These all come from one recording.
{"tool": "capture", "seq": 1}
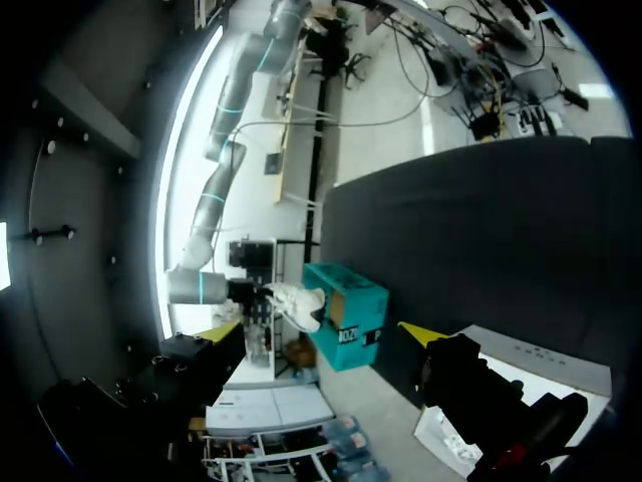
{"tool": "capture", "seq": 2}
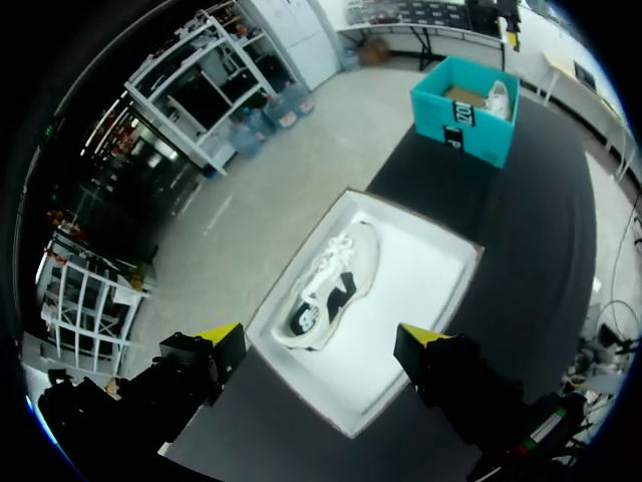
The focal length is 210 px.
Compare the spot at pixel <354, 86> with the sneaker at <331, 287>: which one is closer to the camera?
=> sneaker at <331, 287>
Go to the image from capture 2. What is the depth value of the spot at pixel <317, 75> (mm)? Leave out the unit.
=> 2305
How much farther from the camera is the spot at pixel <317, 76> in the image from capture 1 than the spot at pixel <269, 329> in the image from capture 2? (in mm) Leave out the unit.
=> 2866
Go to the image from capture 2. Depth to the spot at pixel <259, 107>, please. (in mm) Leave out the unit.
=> 2233
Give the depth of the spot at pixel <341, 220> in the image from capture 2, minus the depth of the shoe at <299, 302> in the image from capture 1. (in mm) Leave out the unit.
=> -90
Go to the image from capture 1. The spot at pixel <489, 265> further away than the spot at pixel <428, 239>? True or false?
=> False.
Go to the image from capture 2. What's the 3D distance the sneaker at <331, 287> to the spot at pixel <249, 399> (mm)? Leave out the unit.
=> 382
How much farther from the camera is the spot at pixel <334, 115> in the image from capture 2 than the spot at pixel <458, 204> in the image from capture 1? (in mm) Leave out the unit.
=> 1550
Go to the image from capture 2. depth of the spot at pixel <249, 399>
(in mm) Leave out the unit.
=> 418
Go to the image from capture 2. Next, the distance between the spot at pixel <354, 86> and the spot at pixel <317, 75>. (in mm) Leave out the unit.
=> 656
